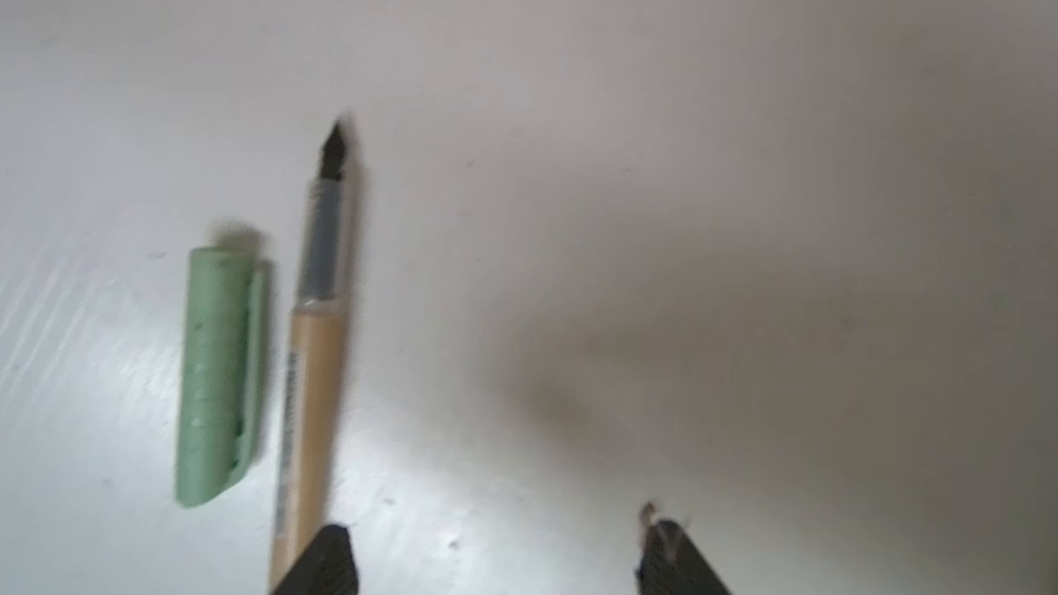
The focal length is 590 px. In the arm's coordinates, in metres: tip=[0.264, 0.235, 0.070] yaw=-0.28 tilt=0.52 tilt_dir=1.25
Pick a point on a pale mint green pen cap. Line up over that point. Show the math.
Pale mint green pen cap: at (225, 272)
Where the gripper would land: (487, 445)
Error right in the image ≈ -0.063 m
Error up in the image ≈ 0.041 m
Image right, in the arm's axes = (cos(yaw), sin(yaw)) = (cos(-0.28), sin(-0.28)) = (0.961, -0.276)
Image up, in the arm's axes = (-sin(yaw), cos(yaw)) = (0.276, 0.961)
Move = error right × image right + error up × image up = -0.063 × (0.961, -0.276) + 0.041 × (0.276, 0.961) = (-0.049, 0.057) m
Target = tip + move = (0.264, 0.235) + (-0.049, 0.057) = (0.215, 0.292) m
Length of the move = √((-0.049)² + 0.057²) = 0.075 m
Already lined up (within 0.02 m)? 0.075 ≥ 0.02, so no
